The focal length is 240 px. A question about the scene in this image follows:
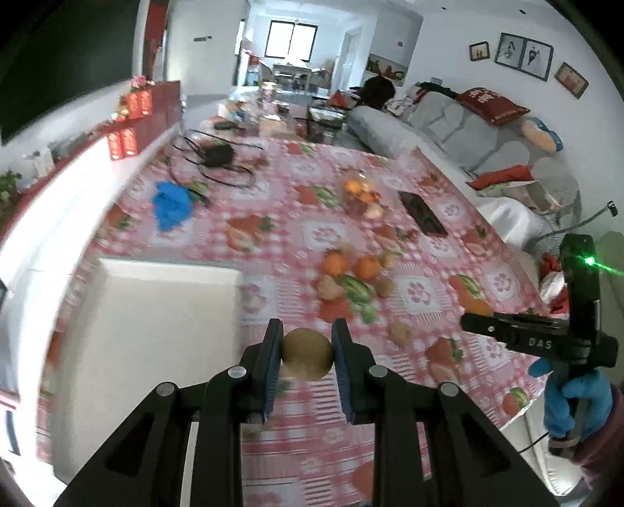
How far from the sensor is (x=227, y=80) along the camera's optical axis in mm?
3296

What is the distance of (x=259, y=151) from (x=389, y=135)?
1557 millimetres

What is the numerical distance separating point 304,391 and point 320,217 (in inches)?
11.64

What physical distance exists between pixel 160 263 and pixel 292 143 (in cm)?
55.3

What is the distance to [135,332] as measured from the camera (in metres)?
0.216

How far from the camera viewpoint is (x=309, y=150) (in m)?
0.632

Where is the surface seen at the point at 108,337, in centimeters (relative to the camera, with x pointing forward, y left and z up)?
(20.0, 23.0, -8.3)

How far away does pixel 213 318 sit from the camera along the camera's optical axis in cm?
25.4

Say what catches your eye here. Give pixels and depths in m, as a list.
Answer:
- sofa (468, 144): 1.429 m
- white box (148, 332): 0.221 m
- brown kiwi (307, 354): 0.099 m

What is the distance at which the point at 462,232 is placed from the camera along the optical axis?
0.495 meters

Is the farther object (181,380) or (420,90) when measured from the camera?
(420,90)

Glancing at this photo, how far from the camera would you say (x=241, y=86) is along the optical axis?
4.036 m

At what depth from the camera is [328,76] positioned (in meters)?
4.476

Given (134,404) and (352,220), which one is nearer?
(134,404)

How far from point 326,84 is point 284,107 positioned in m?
4.968

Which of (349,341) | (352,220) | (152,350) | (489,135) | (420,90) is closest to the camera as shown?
(349,341)

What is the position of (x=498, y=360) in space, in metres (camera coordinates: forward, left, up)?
(0.277, -0.318, -0.157)

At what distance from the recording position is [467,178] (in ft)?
3.773
